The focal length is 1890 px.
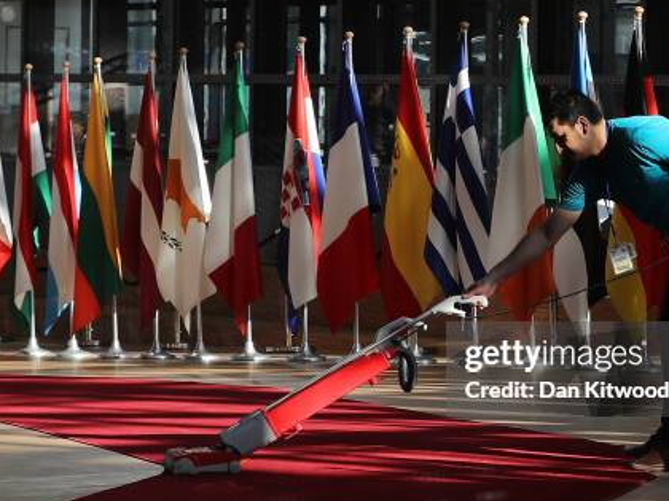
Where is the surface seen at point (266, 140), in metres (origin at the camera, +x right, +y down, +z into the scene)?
(-0.72, -1.18, 20.24)

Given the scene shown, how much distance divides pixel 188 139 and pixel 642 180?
629 cm

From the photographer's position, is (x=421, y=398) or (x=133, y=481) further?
(x=421, y=398)

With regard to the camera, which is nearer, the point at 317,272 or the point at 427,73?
the point at 317,272

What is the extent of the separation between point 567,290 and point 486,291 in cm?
409

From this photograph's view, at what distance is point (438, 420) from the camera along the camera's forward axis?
929 centimetres

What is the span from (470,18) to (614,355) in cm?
1251

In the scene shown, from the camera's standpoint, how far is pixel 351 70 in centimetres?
1293

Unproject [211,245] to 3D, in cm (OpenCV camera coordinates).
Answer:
(-86, -3, 1315)

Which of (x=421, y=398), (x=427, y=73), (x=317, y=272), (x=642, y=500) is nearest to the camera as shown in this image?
(x=642, y=500)

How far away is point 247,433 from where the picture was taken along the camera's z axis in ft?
24.1

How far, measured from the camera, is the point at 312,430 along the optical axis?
8.93m

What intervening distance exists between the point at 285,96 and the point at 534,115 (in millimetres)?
8286

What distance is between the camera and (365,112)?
1955 centimetres

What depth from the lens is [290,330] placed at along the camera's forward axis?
529 inches

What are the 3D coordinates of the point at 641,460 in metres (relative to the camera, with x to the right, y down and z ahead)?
(1.21, 0.83, 7.44)

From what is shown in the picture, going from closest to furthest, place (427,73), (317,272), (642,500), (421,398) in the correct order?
(642,500) → (421,398) → (317,272) → (427,73)

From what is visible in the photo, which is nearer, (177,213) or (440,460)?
(440,460)

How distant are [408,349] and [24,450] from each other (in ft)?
6.92

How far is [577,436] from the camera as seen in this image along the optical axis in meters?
7.73

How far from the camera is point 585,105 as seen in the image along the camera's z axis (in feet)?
24.2

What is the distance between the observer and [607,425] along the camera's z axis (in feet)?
24.2

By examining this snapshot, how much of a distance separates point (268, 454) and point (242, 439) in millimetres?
667
